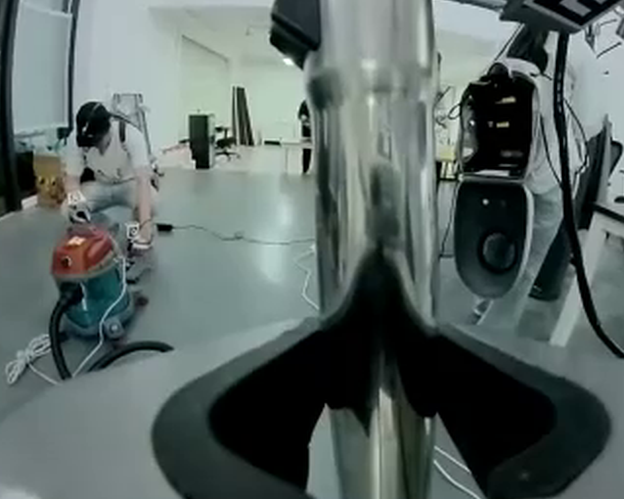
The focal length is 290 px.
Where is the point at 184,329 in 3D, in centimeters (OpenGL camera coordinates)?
(-58.1, -37.6, -137.2)

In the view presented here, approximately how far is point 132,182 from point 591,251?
2402mm

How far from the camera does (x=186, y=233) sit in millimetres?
2301

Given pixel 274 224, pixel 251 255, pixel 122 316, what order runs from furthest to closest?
pixel 274 224 > pixel 251 255 > pixel 122 316

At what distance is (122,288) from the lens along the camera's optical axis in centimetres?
128.7

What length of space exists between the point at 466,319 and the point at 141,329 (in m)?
1.553

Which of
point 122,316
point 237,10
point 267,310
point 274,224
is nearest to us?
point 122,316

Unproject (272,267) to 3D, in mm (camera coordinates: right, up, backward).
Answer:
(-246, -112, -1912)

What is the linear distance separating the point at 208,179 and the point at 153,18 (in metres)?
2.654

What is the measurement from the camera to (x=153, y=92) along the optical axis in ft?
13.341

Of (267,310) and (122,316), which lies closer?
(122,316)

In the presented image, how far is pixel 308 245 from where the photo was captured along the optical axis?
2.207 metres

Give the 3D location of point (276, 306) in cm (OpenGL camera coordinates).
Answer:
(-18.1, -29.1, -156.3)

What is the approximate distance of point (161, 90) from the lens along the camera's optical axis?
4270 millimetres

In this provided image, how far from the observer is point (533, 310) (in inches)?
58.88

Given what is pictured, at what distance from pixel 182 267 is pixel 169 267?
0.084 m

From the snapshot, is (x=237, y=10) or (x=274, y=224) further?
(x=237, y=10)

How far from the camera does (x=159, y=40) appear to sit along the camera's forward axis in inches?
148.78

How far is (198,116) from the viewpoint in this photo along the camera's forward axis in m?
5.190

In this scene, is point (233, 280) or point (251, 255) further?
point (251, 255)

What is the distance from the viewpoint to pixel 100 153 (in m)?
1.578

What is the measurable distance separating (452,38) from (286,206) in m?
3.701

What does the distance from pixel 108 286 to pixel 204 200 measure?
1.961m
